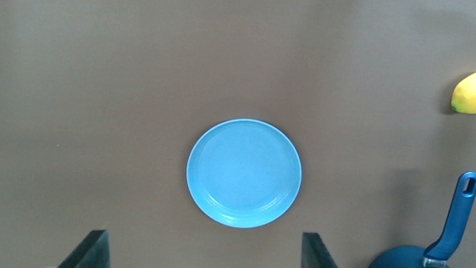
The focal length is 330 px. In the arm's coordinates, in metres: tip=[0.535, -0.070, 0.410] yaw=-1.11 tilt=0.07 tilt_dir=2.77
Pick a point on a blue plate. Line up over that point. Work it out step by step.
Blue plate: pixel (243, 168)
Where the gripper would land: (233, 116)
Offset right in the picture ≈ 0.017 m
Offset up in the picture ≈ -0.093 m
Picture right, in the arm's axes = (cos(yaw), sin(yaw)) = (cos(-1.11), sin(-1.11)) = (0.445, -0.896)
Picture up, in the arm's axes = (-sin(yaw), cos(yaw)) = (0.896, 0.445)
Move = offset right * picture right + offset up * picture up = 0.017 * (0.445, -0.896) + (-0.093) * (0.896, 0.445) = (-0.076, -0.057) m
New position = tip + move = (0.535, -0.070) + (-0.076, -0.057) = (0.459, -0.127) m
Length of the move = sqrt((-0.076)^2 + (-0.057)^2) = 0.095 m
Lined up to begin with (within 0.02 m)? 0.095 >= 0.02, so no
